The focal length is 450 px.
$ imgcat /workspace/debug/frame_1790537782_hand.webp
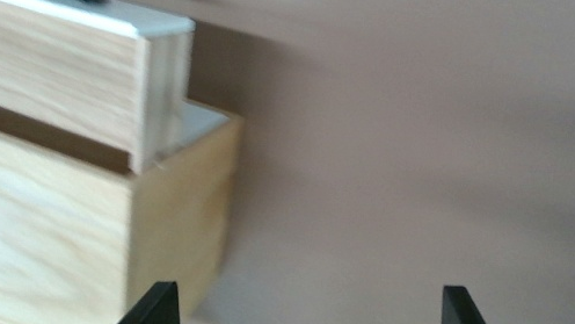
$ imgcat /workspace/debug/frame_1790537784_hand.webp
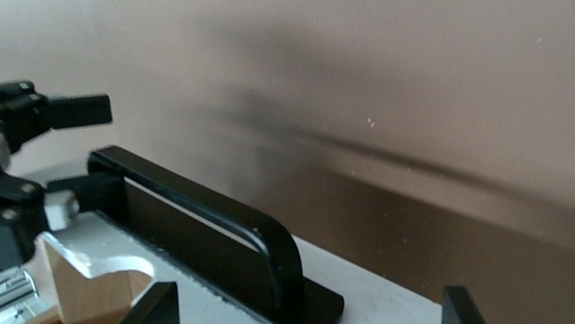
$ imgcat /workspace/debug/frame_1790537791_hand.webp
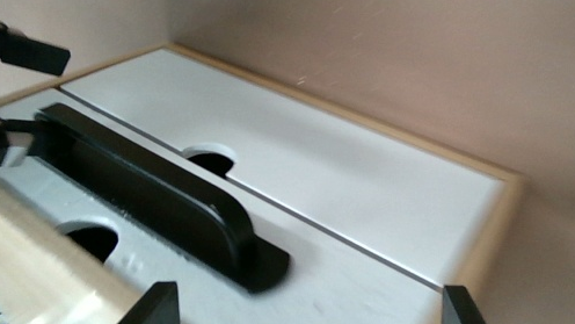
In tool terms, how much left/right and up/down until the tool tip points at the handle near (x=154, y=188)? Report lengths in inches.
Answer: 3.2 in left, 1.0 in up.
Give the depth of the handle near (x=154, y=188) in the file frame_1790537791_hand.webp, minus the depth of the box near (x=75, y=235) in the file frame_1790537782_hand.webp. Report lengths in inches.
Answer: -6.5 in.
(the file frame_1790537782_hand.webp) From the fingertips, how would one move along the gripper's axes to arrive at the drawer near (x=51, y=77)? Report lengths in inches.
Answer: 10.8 in left, 3.1 in up, 11.3 in forward.
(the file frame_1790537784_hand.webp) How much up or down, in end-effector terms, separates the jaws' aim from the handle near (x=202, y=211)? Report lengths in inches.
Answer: 0.6 in up.
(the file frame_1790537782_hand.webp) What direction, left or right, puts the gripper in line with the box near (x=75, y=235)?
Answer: Left.
